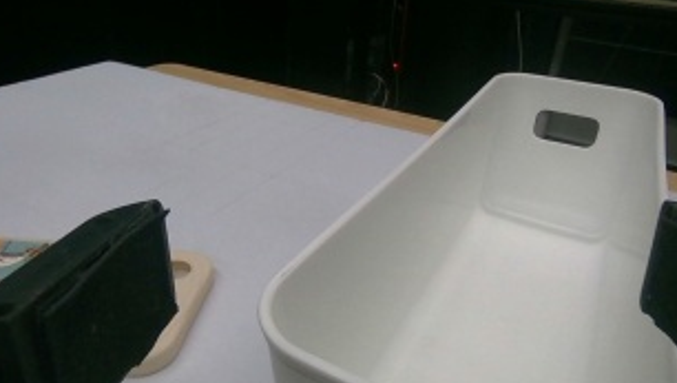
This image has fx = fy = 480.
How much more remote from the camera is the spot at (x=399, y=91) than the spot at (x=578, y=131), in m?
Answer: Relative to the spot at (x=578, y=131), the spot at (x=399, y=91) is further back by 0.68 m.
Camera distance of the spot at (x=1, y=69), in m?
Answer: The estimated depth of the spot at (x=1, y=69) from the camera is 1.18 m.
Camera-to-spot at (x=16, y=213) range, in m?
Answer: The spot at (x=16, y=213) lies at roughly 0.34 m from the camera.
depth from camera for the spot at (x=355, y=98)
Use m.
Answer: Relative to the camera, the spot at (x=355, y=98) sits at a depth of 2.07 m.
